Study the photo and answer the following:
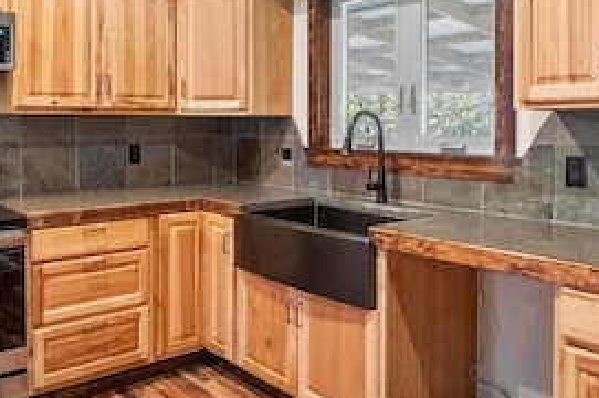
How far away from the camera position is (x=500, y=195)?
8.50 ft

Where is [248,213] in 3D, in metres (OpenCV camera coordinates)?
(-0.25, 0.05, 2.93)

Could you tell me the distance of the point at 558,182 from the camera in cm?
240

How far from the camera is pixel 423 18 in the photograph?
285 cm

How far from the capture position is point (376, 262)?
2.33 metres

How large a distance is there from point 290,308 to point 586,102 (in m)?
1.46

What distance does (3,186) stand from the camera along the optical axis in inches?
122

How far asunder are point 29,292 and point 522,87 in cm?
221

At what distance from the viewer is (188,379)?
320 cm

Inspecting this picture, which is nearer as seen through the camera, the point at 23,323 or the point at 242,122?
the point at 23,323

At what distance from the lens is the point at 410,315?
7.98ft

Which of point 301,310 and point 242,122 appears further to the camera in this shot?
point 242,122

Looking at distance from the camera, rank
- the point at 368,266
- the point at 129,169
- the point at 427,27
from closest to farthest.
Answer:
the point at 368,266
the point at 427,27
the point at 129,169

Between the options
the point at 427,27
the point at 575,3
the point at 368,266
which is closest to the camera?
the point at 575,3

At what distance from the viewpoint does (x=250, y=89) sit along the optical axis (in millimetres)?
3304

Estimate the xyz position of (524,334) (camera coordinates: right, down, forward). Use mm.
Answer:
(912, 535, 2593)

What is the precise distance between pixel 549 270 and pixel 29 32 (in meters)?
2.44

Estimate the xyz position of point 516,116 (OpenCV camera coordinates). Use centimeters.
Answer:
(88, -35, 249)

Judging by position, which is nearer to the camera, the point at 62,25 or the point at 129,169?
the point at 62,25

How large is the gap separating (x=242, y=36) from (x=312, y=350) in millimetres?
1697

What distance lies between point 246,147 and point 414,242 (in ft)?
6.24

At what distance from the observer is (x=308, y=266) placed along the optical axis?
255cm

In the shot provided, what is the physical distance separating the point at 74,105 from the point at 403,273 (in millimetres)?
1797
